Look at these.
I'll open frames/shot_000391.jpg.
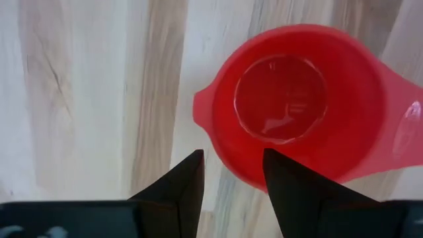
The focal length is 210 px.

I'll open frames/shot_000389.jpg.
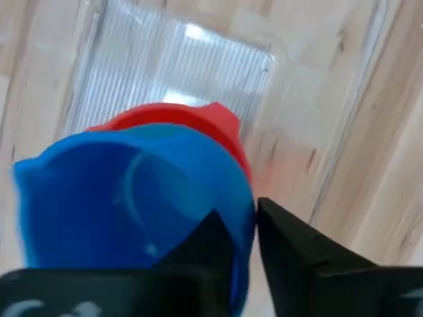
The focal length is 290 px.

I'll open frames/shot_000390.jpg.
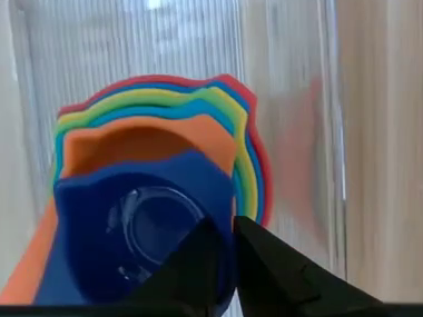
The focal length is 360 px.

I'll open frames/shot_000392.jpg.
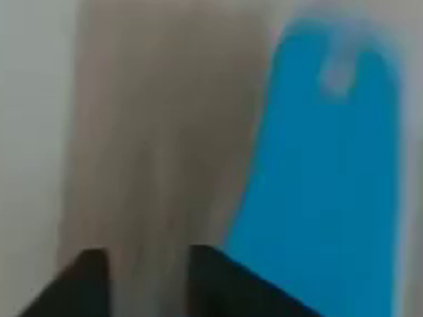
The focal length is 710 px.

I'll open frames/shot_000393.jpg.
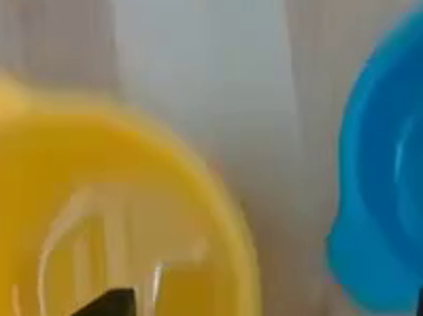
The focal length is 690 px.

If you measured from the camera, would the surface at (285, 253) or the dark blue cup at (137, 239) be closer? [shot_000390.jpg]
surface at (285, 253)
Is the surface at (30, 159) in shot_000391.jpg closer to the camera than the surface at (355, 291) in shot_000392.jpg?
No.
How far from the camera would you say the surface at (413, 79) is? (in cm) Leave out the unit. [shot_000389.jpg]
18.3
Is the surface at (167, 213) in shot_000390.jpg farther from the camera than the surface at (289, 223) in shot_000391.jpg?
Yes.
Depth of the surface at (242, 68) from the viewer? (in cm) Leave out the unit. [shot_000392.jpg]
17.7
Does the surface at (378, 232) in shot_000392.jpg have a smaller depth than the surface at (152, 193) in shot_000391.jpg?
No.
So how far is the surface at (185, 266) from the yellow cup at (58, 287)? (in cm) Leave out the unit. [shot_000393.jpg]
3.2
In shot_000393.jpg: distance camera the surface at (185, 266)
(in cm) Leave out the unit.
16.0
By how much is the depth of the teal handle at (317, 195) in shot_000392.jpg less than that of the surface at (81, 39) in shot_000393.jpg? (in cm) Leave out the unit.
3.6
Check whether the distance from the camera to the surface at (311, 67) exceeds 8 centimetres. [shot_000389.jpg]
Yes.
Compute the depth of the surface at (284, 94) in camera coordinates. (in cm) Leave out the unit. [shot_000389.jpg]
18.8
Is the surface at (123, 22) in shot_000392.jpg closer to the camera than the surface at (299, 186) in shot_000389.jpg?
Yes.
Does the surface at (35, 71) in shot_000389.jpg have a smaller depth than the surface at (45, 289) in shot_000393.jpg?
No.
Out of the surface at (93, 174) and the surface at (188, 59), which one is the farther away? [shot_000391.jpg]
surface at (93, 174)
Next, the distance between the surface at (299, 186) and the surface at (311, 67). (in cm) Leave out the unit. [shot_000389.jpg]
8.0
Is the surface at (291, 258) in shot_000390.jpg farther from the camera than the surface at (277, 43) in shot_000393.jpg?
No.
